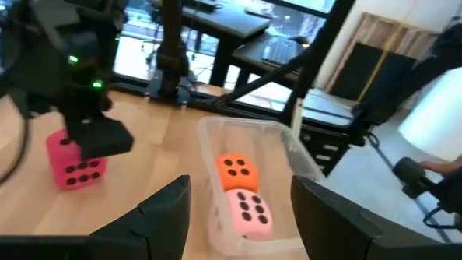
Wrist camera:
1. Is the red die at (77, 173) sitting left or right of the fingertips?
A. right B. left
B.
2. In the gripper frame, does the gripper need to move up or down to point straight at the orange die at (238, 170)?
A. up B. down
B.
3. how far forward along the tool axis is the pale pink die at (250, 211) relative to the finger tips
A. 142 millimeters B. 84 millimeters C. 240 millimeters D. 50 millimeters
C.
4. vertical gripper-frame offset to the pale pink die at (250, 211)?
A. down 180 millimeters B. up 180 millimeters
A.
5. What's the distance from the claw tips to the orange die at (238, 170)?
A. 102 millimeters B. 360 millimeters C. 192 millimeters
B.
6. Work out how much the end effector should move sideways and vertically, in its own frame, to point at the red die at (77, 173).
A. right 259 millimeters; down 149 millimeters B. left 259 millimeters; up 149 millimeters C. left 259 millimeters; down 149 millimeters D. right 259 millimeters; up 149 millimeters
C.
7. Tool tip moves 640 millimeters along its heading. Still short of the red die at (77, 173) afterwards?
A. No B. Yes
A.
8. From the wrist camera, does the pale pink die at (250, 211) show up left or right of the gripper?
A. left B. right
B.
